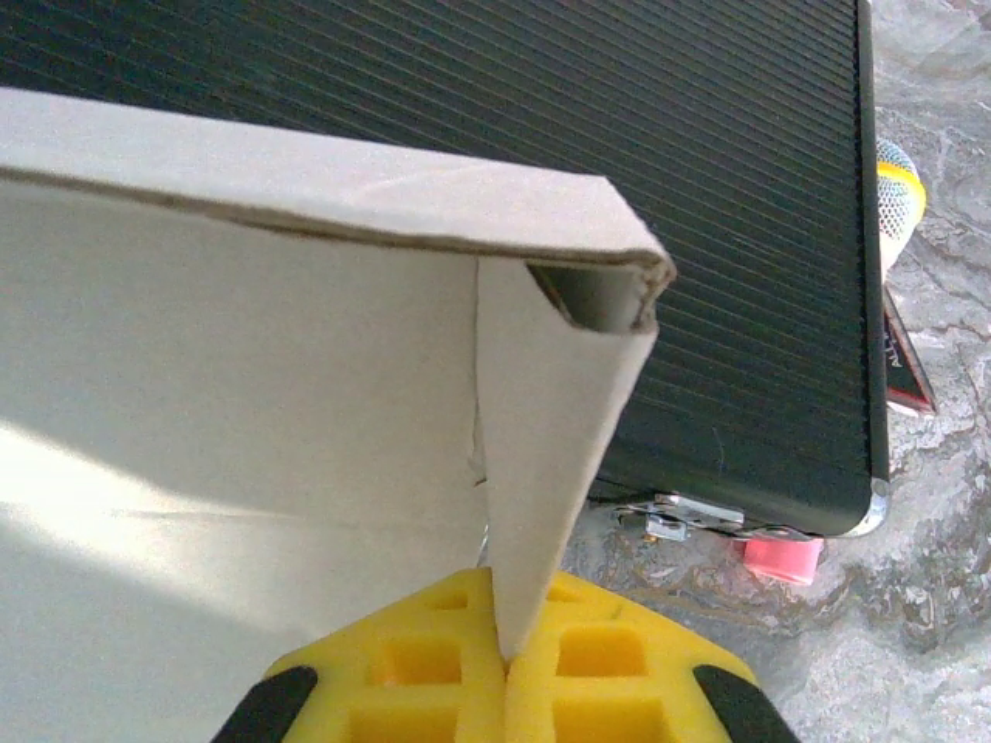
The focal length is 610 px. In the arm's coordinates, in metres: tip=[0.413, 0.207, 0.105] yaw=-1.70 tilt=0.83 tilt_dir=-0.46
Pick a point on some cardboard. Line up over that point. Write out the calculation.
Cardboard: pixel (304, 356)
Going straight down, the gripper lands at: (466, 597)
Offset right in the image ≈ -0.032 m
Offset up in the image ≈ 0.046 m
Image right, in the arm's axes = (cos(yaw), sin(yaw)) = (cos(-1.70), sin(-1.70)) = (-0.129, -0.992)
Image up, in the arm's axes = (-sin(yaw), cos(yaw)) = (0.992, -0.129)
Move = offset right × image right + offset up × image up = -0.032 × (-0.129, -0.992) + 0.046 × (0.992, -0.129) = (0.050, 0.026) m
Goal = tip + move = (0.413, 0.207) + (0.050, 0.026) = (0.463, 0.233) m
Distance to move = √(0.050² + 0.026²) = 0.056 m
Lined up to begin with (within 0.02 m)? 0.056 ≥ 0.02, so no
